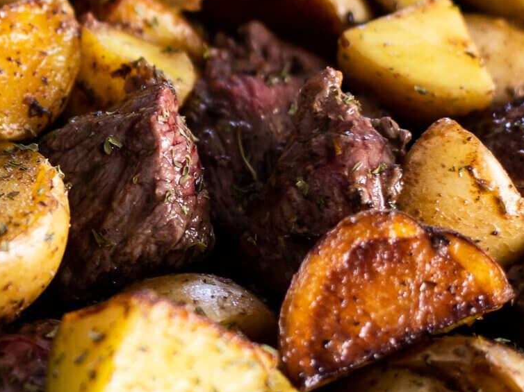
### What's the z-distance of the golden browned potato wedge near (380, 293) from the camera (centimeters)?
About 40.9 cm from the camera.

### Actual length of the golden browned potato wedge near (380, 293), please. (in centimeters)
around 3.7 cm

